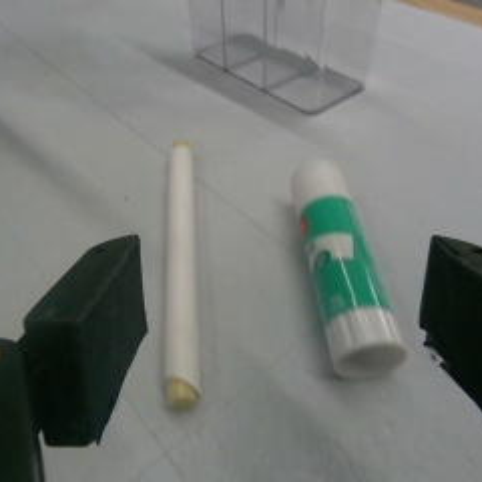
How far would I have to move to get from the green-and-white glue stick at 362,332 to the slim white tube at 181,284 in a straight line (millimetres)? 73 mm.
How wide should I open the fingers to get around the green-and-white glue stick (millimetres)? 22 mm.
